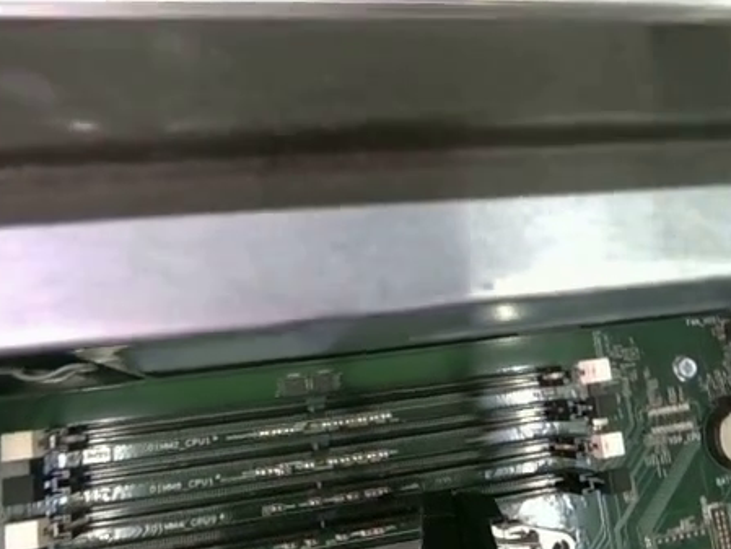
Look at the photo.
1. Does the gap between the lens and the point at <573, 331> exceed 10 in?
no
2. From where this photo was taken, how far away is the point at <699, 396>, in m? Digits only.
0.199
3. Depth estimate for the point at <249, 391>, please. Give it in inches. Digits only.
7.1
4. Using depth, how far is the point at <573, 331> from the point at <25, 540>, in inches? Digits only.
6.2
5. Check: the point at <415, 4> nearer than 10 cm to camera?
no
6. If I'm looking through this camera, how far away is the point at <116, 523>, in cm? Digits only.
16.8
